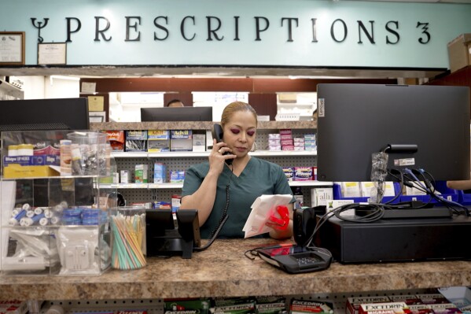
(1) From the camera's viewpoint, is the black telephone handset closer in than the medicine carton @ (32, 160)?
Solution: nope
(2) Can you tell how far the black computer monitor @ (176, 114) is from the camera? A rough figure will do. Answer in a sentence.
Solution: It's about 12 feet away.
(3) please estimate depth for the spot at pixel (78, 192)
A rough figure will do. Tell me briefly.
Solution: Approximately 5 feet.
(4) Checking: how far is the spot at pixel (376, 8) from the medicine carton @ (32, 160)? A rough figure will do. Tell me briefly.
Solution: About 12 feet apart.
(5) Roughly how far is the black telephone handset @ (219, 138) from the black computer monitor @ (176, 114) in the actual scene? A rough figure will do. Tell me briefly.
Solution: Somewhere around 5 feet.
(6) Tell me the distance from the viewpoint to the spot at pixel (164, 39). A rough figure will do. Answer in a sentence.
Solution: It's roughly 14 feet from the lens.
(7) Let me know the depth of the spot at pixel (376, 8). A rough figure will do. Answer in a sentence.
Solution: It's roughly 14 feet from the lens.
